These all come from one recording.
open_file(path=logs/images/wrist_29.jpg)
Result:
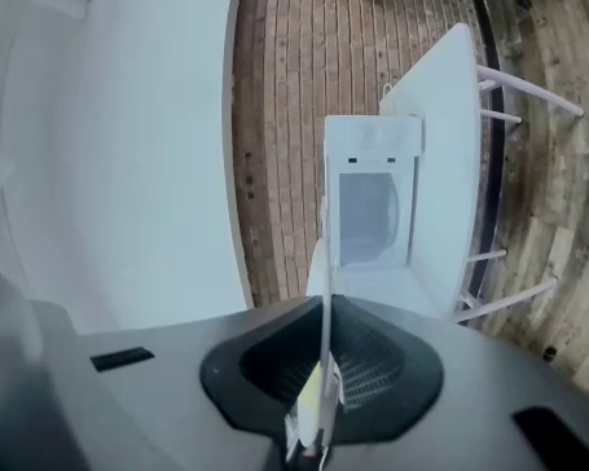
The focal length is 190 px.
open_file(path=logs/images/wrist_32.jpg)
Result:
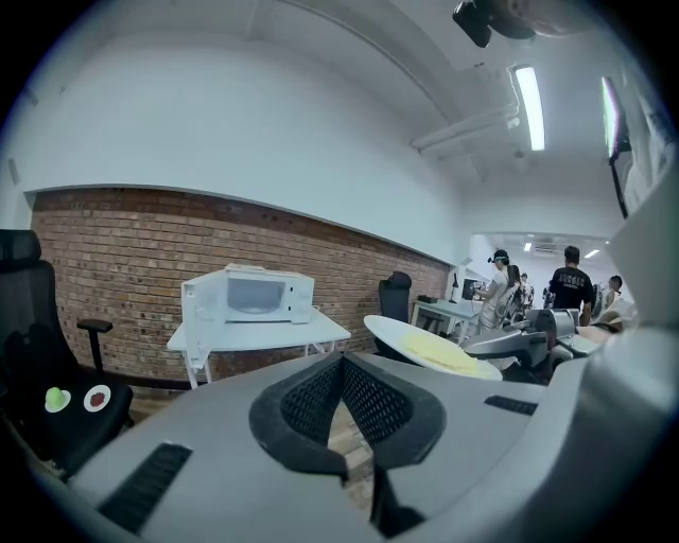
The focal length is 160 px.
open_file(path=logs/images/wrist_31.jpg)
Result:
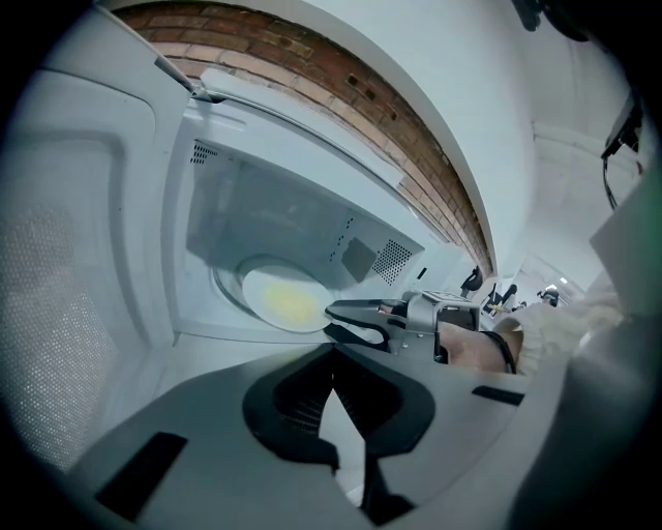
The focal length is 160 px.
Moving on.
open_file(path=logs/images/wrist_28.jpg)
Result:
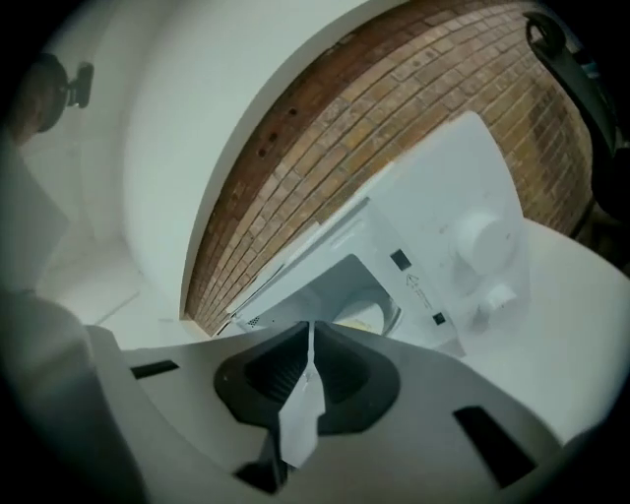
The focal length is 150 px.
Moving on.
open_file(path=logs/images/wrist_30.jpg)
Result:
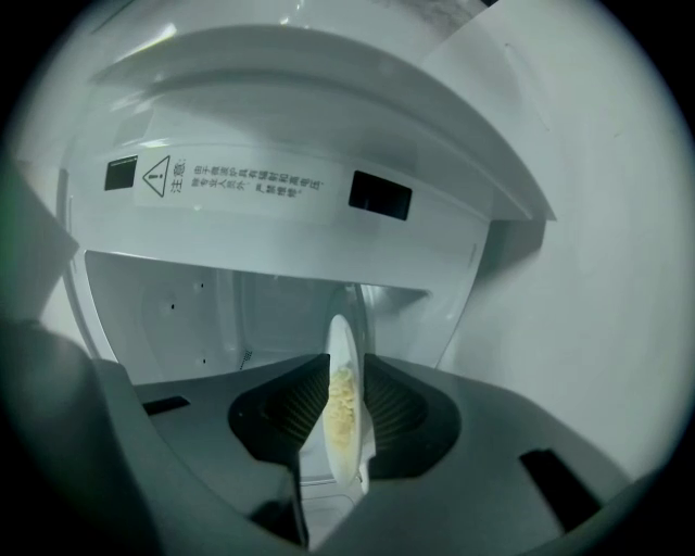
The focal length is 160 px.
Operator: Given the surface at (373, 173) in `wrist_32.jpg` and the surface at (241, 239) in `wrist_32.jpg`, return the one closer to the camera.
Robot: The surface at (241, 239) in `wrist_32.jpg`.
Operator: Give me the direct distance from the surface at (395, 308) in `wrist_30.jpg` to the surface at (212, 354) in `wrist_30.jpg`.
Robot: 31.2 centimeters.
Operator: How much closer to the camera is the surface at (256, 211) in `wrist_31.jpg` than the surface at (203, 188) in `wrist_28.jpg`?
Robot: 16.8 centimeters.
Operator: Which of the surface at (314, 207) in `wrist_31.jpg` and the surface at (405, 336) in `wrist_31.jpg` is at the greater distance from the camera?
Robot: The surface at (314, 207) in `wrist_31.jpg`.
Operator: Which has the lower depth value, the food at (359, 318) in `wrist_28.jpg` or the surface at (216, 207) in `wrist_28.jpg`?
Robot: The food at (359, 318) in `wrist_28.jpg`.
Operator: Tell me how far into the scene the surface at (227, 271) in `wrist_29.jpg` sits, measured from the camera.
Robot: 96.7 centimeters.
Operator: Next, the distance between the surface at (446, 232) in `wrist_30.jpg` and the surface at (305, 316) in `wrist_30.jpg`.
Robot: 30.2 centimeters.
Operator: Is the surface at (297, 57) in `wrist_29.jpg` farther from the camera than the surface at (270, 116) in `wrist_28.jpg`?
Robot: Yep.
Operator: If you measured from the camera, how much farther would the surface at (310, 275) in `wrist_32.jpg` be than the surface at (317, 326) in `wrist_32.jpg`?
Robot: 44.1 centimeters.
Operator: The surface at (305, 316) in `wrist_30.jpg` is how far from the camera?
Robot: 31.9 centimeters.
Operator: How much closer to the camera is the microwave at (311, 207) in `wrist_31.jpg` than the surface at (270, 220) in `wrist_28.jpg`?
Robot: 25.6 centimeters.
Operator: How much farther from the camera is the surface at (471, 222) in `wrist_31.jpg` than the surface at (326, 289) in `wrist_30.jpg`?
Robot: 63.1 centimeters.
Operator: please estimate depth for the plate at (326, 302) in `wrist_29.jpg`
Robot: 10.6 centimeters.
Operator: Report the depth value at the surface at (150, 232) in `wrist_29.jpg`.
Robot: 96.4 centimeters.
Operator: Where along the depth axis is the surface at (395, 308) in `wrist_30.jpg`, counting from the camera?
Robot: 9.7 centimeters.
